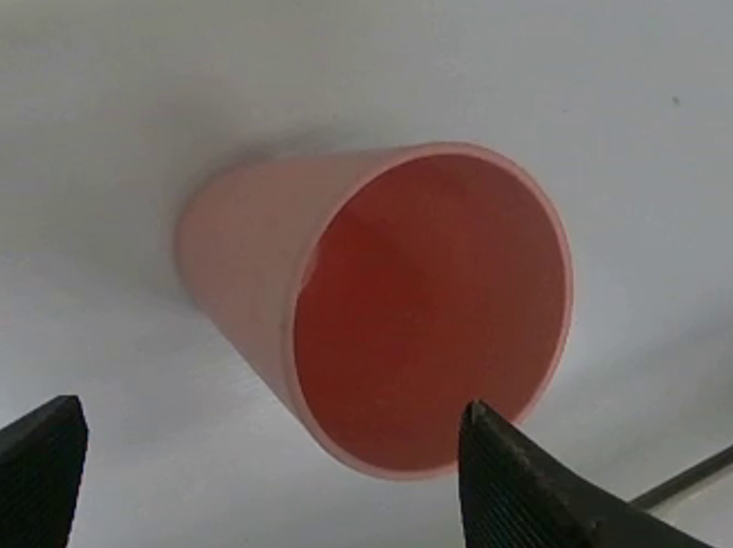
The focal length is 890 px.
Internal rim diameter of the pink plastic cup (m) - 0.080 metres
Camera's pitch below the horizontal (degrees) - 59 degrees
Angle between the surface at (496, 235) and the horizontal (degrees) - 76 degrees
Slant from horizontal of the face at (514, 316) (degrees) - 79 degrees
